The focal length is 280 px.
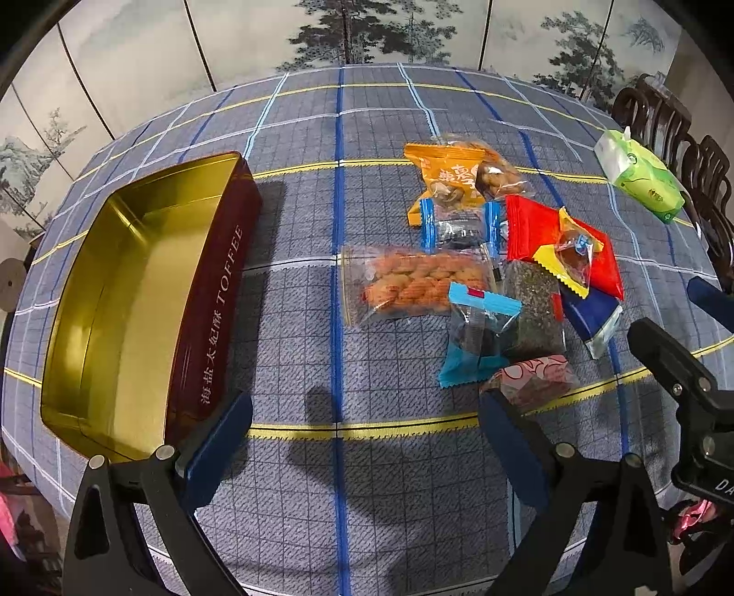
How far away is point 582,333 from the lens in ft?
0.508

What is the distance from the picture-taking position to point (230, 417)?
0.083m

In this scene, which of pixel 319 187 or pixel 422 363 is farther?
pixel 319 187

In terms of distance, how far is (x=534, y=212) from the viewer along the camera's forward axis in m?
0.170

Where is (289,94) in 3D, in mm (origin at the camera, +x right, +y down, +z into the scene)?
(-114, -322, 317)

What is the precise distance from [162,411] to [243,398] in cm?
11.7

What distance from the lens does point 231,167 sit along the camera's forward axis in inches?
7.45

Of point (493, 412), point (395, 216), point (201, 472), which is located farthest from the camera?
point (395, 216)

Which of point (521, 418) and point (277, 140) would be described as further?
point (277, 140)

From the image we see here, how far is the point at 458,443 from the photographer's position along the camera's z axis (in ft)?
0.457

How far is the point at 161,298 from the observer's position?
185 mm

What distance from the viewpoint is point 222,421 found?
0.257 ft

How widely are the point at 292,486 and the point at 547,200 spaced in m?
0.305

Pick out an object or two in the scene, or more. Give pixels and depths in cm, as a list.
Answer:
- toffee tin (138, 294): 18.8 cm

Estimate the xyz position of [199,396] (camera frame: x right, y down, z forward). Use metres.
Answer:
(-0.090, 0.046, 0.129)

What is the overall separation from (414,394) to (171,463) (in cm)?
12.6

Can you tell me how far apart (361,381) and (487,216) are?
141 mm

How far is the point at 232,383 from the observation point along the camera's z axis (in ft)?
0.516
